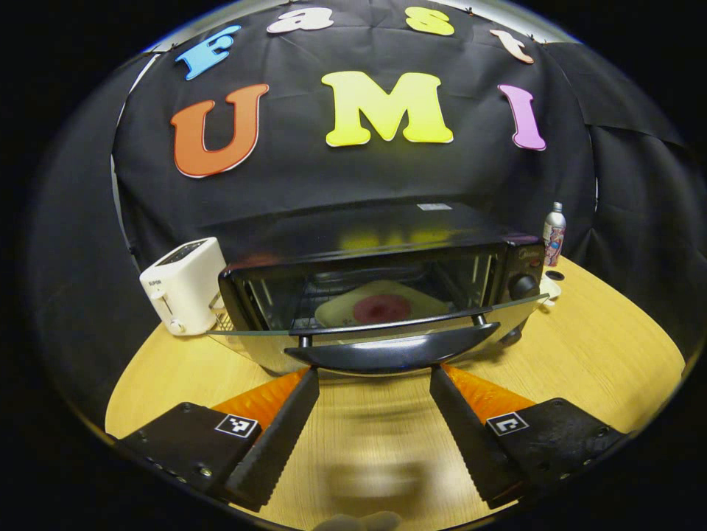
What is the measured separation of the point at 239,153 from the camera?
47.7cm

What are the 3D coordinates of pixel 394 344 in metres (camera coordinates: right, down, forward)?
(0.022, 0.050, 0.123)

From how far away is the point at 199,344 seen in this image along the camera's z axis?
0.340 metres

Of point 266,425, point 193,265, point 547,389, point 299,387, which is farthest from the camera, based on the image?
point 193,265

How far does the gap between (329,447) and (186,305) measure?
0.335 m

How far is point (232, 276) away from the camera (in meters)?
0.185

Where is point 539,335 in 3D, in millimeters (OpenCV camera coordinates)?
(277, 120, 257)

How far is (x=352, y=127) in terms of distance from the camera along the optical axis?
475 mm

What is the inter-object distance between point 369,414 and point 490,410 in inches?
7.25

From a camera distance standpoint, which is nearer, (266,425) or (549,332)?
(266,425)

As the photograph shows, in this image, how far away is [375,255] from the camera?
177 mm

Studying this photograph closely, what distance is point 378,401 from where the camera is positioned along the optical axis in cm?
22.6

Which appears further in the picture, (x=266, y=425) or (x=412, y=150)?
(x=412, y=150)

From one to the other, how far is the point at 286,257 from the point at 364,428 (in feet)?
0.700

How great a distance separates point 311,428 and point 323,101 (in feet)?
2.342

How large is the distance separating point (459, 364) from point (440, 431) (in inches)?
4.20

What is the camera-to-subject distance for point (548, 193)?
53.9cm

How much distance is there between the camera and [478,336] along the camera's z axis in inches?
4.56

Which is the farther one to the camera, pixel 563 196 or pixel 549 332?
pixel 563 196

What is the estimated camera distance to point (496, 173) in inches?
20.24

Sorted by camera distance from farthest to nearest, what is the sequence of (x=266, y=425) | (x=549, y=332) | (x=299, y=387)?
(x=549, y=332) > (x=299, y=387) > (x=266, y=425)

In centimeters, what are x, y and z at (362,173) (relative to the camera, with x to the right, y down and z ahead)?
(1.7, -24.3, 51.1)

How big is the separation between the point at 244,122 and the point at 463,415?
0.702m
